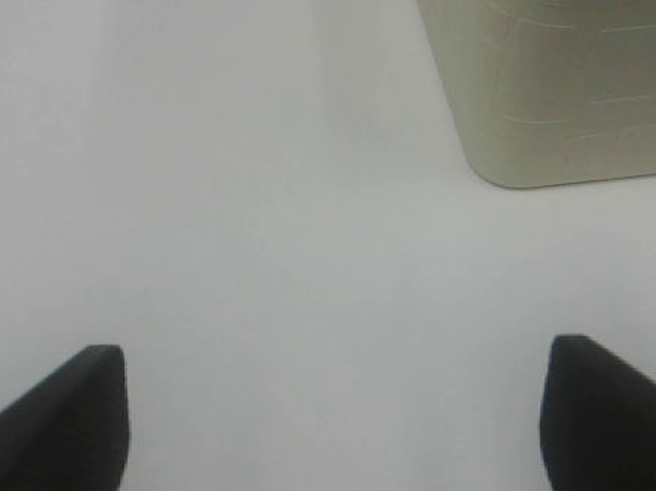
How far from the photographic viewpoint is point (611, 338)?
0.375 m

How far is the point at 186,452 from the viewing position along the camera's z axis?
34.7cm

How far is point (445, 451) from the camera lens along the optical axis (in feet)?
1.125

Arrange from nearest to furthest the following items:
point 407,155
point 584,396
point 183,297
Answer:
point 584,396 → point 183,297 → point 407,155

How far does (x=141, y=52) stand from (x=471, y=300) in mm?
306

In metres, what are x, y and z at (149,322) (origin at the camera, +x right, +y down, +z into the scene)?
(-0.095, 0.041, 0.389)

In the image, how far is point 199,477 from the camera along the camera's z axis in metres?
0.340

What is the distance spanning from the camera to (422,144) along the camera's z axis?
46.3 cm

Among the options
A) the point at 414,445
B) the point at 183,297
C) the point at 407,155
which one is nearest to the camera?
the point at 414,445

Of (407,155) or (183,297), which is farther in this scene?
(407,155)

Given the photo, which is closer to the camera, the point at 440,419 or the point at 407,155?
the point at 440,419

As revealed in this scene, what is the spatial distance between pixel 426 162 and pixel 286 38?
0.160m

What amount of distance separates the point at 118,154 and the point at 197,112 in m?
0.061

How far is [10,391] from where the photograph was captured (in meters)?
0.366

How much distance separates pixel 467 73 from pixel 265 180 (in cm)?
13.8

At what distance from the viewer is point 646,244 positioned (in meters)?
0.410

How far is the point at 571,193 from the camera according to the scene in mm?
434

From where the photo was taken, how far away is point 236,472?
34.1 centimetres

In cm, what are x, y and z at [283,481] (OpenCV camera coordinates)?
(-2.0, 10.7, 33.8)

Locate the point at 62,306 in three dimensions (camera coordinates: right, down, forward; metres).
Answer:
(-0.143, 0.033, 0.396)

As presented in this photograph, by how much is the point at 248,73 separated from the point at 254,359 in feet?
0.746

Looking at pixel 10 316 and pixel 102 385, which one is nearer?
pixel 102 385

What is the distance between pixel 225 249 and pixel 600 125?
0.219 meters
